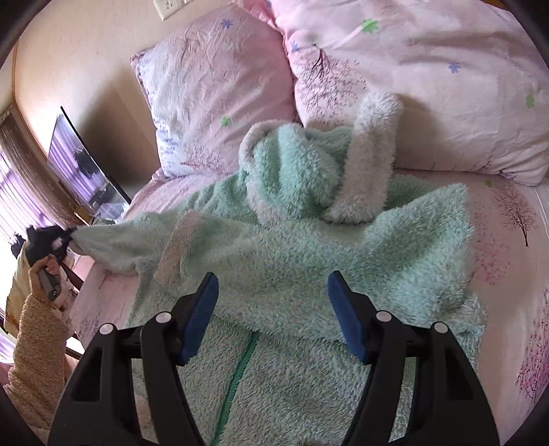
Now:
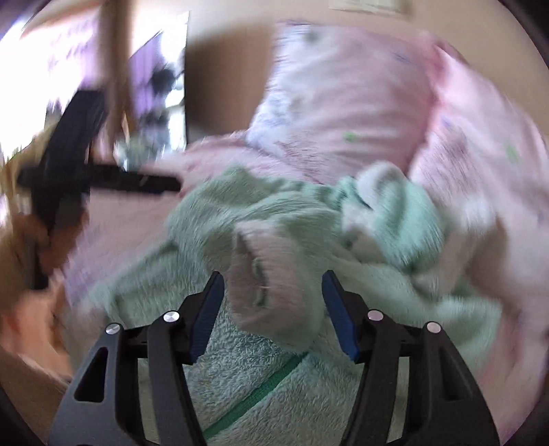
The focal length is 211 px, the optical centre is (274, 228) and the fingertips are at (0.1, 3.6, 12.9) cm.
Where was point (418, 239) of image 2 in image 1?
[297, 182]
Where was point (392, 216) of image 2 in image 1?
[268, 174]
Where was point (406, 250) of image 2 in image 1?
[293, 197]
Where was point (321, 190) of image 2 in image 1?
[227, 182]
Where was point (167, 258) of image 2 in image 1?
[150, 296]
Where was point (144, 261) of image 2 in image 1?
[133, 311]
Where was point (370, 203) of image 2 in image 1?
[250, 173]
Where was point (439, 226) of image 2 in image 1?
[318, 154]
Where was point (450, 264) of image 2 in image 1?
[363, 177]
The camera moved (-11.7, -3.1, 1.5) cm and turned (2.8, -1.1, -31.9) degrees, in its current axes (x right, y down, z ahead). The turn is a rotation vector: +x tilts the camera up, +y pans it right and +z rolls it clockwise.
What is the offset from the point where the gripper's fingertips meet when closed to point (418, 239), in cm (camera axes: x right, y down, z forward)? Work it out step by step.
Match in image 1: (297, 182)
Lens distortion: too large to triangulate
Estimated depth ≈ 20.7 cm
Right of the camera ≈ 17.0 cm
Down from the camera ≈ 1.3 cm
Offset = (right, down, depth) - fingertips = (17.0, 1.3, 20.7) - (0.1, 3.6, 12.9) = (16.9, -2.3, 7.8) cm
Would the fingertips close on that exact spot? no
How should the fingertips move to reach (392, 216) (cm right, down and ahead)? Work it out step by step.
Match in image 1: (268, 174)
Lens distortion: too large to triangulate
Estimated depth ≈ 23.2 cm
Right of the camera ≈ 14.7 cm
Down from the camera ≈ -1.4 cm
Offset = (right, down, depth) - fingertips = (14.7, -1.4, 23.2) - (0.1, 3.6, 12.9) = (14.6, -5.0, 10.3) cm
Would the fingertips close on that exact spot? no
